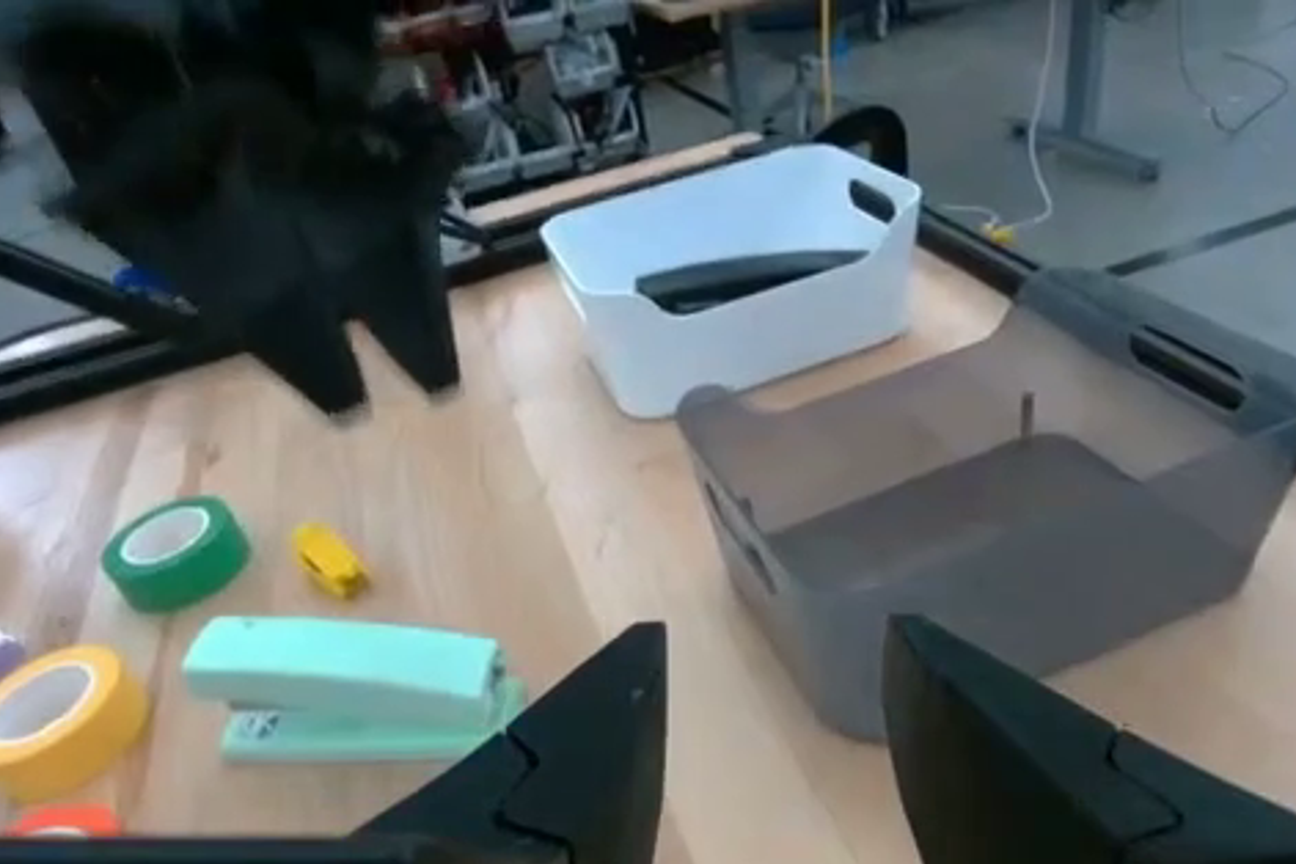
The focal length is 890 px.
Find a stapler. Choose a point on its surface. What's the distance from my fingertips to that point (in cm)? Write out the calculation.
Where the fingertips would meet: at (771, 650), depth ≈ 10.9 cm
Stapler: at (342, 689), depth ≈ 31.5 cm
Ahead = object depth − fingertip depth = 31.5 − 10.9 = 20.6 cm
Right of the fingertips ≈ -13.2 cm
Down from the fingertips ≈ 4.9 cm
Distance = √(ahead² + right² + down²) = √(20.6² + (-13.2)² + 4.9²) = 25.0 cm
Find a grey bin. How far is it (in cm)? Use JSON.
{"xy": [1027, 493], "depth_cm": 39.3}
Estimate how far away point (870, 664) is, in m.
0.282
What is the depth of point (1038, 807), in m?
0.067
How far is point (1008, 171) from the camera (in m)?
2.986
